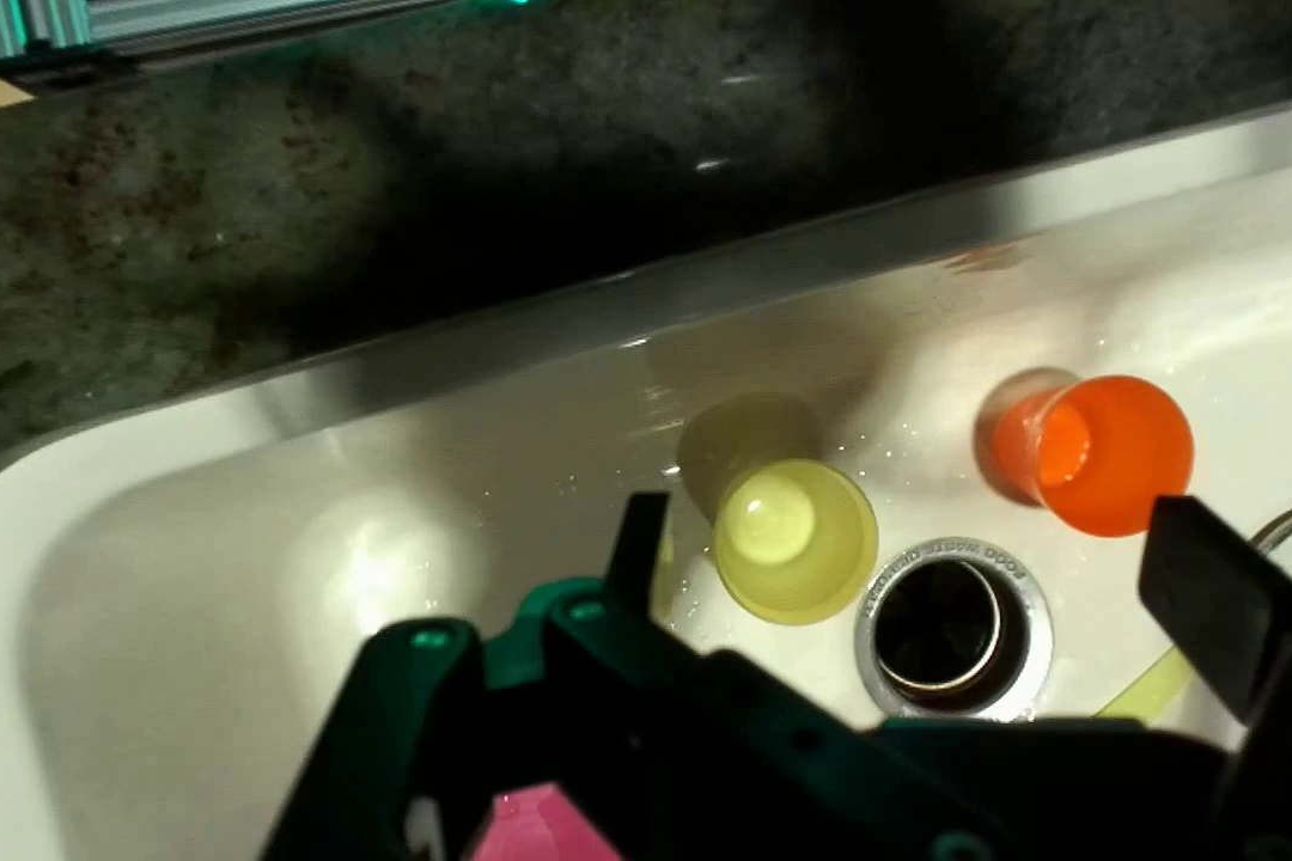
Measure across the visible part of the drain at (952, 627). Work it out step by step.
True size ~ 10.8 cm
Endpoints: (858, 624), (1049, 631)
Apparent size = sqrt((1049 - 858)**2 + (631 - 624)**2) = 191 px
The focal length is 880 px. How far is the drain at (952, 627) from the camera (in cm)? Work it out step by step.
Distance = focal length * true size / apparent size = 880 * 10.8 / 191 = 49.8 cm
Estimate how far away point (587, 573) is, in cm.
47.7
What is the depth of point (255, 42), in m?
0.254
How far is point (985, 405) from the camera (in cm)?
48.6
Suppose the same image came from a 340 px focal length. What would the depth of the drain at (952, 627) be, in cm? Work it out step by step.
Distance = focal length * true size / apparent size = 340 * 10.8 / 191 = 19.2 cm
